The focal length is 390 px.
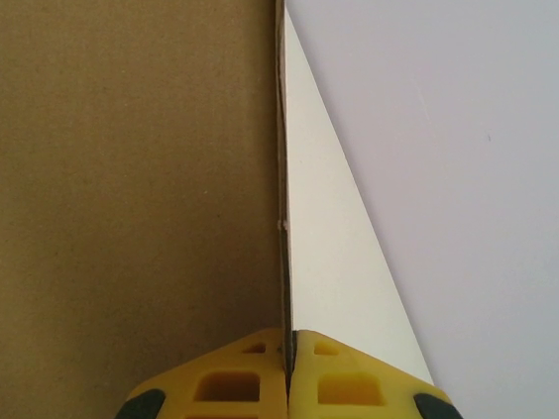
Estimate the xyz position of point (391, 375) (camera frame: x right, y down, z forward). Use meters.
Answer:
(0.020, 0.030, 0.069)

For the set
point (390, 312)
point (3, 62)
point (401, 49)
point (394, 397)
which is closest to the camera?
point (394, 397)

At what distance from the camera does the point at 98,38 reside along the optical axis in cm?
11.8

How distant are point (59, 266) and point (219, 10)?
92mm

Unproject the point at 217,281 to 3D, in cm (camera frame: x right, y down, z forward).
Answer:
(-1.9, 2.2, 11.8)

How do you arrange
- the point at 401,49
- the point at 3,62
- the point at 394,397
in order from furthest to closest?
the point at 401,49
the point at 3,62
the point at 394,397

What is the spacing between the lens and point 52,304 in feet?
0.37

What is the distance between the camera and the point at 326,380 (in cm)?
7.1

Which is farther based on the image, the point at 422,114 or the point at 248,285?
the point at 422,114

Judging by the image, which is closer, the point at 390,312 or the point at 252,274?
the point at 252,274

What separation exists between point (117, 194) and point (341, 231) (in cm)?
37.3

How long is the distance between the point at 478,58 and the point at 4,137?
1.414 feet

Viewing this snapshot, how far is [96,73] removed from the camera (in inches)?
4.63

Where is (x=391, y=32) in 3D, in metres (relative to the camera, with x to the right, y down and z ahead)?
(0.131, -0.207, 0.443)

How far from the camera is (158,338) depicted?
0.385 feet

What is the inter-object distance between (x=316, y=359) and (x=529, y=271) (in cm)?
46.9

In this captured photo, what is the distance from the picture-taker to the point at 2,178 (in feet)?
0.37

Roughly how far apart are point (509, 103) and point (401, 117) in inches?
4.66

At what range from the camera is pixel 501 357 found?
50.3 centimetres

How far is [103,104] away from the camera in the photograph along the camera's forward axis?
118 millimetres

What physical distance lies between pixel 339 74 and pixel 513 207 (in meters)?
0.27

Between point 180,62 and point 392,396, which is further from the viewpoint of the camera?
point 180,62

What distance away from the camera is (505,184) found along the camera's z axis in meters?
0.43
